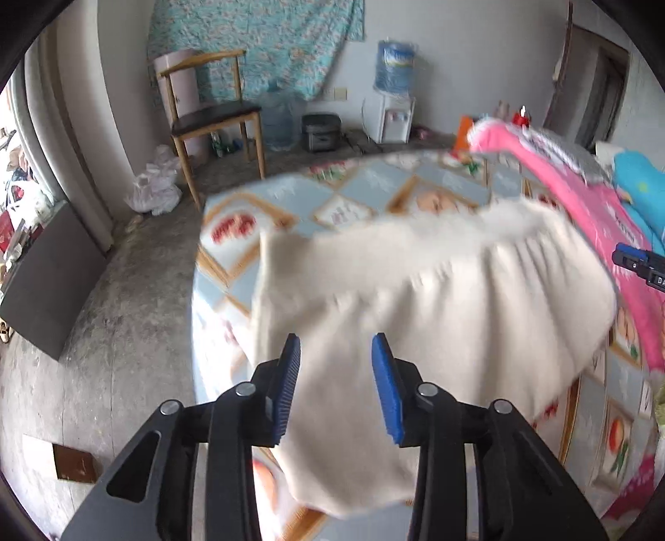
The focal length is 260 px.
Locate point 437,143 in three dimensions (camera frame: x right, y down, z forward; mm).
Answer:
(791, -1032, 1623)

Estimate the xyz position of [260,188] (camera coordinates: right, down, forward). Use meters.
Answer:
(-0.109, -0.139, 0.360)

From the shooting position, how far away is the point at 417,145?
5.151ft

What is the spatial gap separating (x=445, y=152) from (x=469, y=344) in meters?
0.455

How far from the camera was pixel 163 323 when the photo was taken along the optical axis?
713 millimetres

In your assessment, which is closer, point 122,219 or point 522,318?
point 522,318

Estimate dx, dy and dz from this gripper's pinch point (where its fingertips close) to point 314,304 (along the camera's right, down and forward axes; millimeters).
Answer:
(-14, -15, 77)

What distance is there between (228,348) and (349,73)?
71.17 inches

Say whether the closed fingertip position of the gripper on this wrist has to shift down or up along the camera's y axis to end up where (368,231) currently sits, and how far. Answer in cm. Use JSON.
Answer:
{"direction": "up", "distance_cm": 8.5}

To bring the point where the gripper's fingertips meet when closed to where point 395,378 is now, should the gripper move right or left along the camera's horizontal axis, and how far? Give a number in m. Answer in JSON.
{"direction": "right", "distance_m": 0.022}

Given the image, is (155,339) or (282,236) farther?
(155,339)

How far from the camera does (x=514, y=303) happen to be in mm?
187

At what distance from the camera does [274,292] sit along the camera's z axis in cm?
21.0

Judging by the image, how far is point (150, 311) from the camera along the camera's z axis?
0.737 m

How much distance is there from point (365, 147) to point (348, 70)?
58.5cm

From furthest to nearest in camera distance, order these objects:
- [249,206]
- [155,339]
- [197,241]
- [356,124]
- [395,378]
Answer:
[356,124] > [197,241] > [155,339] > [249,206] > [395,378]

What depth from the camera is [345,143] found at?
1489mm

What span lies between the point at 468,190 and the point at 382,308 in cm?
31.8

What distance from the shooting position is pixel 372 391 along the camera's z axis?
0.562 feet

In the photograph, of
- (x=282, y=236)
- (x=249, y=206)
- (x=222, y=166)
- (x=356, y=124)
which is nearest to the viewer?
(x=282, y=236)

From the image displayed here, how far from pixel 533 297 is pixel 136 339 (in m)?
1.004

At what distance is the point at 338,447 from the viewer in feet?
0.475

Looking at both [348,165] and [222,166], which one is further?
[222,166]

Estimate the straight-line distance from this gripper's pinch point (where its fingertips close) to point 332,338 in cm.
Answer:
5.9

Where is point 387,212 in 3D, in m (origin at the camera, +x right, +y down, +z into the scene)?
(0.073, -0.091, 0.331)

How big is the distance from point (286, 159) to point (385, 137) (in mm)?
719

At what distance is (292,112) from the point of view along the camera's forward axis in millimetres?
1315
